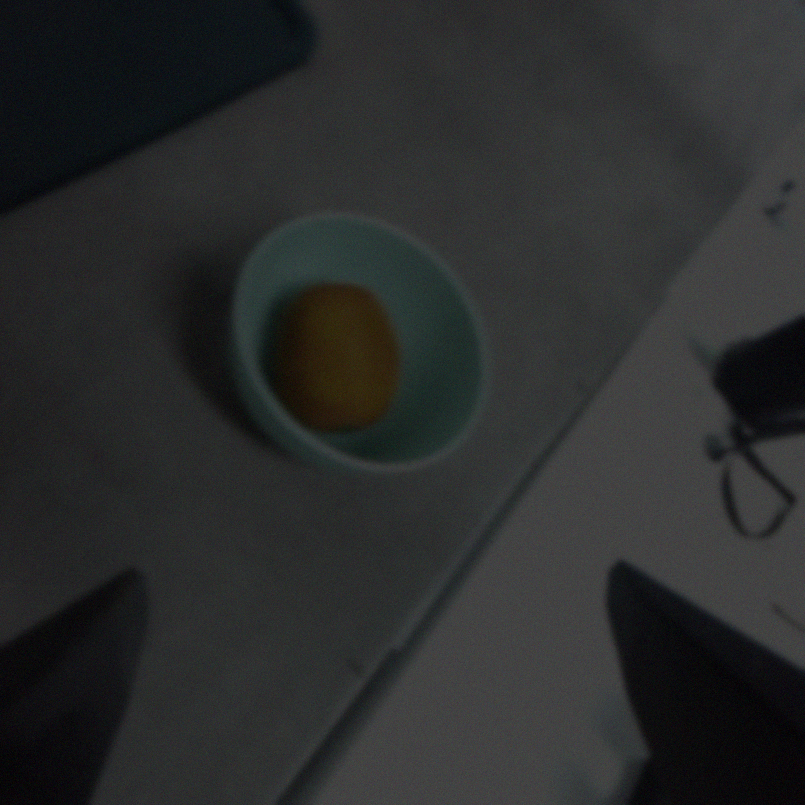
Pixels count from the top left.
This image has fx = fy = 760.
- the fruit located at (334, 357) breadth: 6 centimeters
